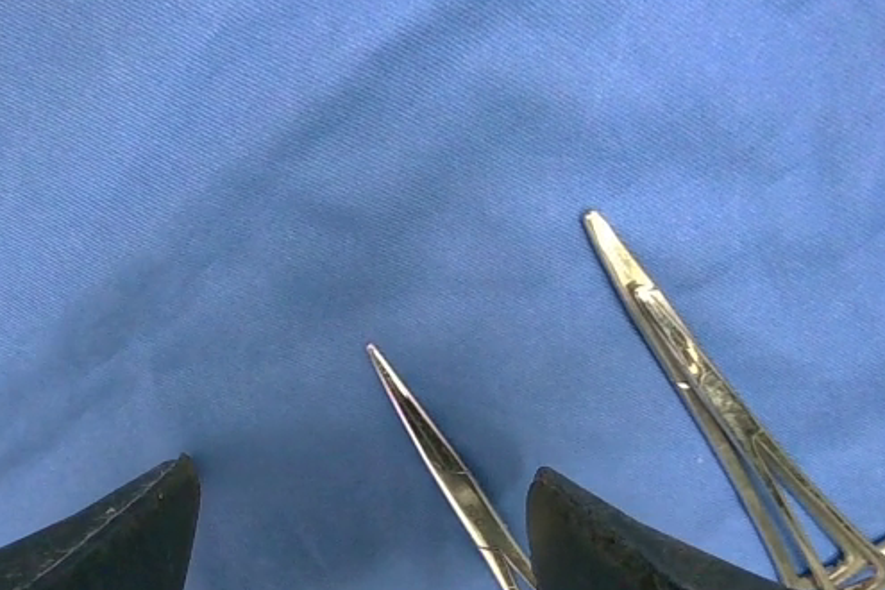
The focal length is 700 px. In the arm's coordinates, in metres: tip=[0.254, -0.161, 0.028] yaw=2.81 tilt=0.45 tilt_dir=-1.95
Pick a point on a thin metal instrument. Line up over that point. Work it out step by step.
Thin metal instrument: at (866, 567)
Going straight down, the gripper lands at: (357, 461)
Gap right in the picture ≈ 0.122 m
Gap up in the picture ≈ -0.028 m
Picture right, in the arm's axes = (cos(yaw), sin(yaw)) = (cos(2.81), sin(2.81)) = (-0.946, 0.326)
Picture up, in the arm's axes = (-sin(yaw), cos(yaw)) = (-0.326, -0.946)
Move = gap right · picture right + gap up · picture up = 0.122 · (-0.946, 0.326) + (-0.028) · (-0.326, -0.946) = (-0.106, 0.066) m
Target = tip + move = (0.254, -0.161) + (-0.106, 0.066) = (0.148, -0.095) m
Distance to move = √((-0.106)² + 0.066²) = 0.125 m
Already lined up (within 0.02 m)? 0.125 ≥ 0.02, so no
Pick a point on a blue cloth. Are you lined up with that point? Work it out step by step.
Blue cloth: at (126, 201)
Going straight down, the gripper lands at: (357, 461)
Gap right in the picture ≈ -0.044 m
Gap up in the picture ≈ 0.058 m
Picture right, in the arm's axes = (cos(yaw), sin(yaw)) = (cos(2.81), sin(2.81)) = (-0.946, 0.326)
Picture up, in the arm's axes = (-sin(yaw), cos(yaw)) = (-0.326, -0.946)
Move = gap right · picture right + gap up · picture up = -0.044 · (-0.946, 0.326) + 0.058 · (-0.326, -0.946) = (0.023, -0.069) m
Target = tip + move = (0.254, -0.161) + (0.023, -0.069) = (0.277, -0.230) m
Distance to move = √(0.023² + (-0.069)²) = 0.073 m
Lined up (within 0.02 m)? 0.073 ≥ 0.02, so no
